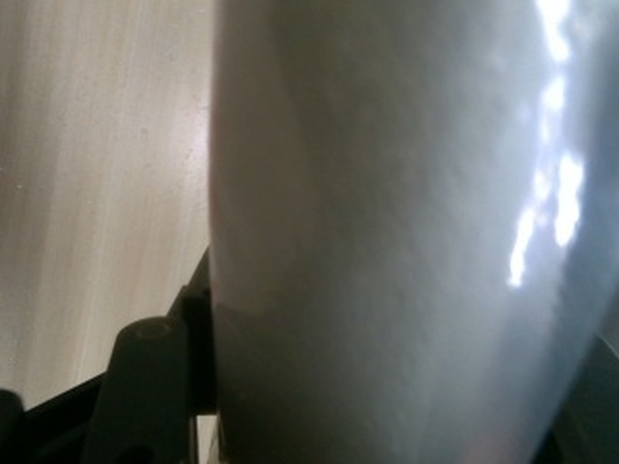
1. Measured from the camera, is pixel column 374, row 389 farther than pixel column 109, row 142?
No.
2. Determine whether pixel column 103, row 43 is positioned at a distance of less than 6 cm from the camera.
No.
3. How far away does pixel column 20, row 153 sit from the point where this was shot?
That's 13.6 cm.
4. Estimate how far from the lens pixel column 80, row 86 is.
Maybe 15.0 cm.
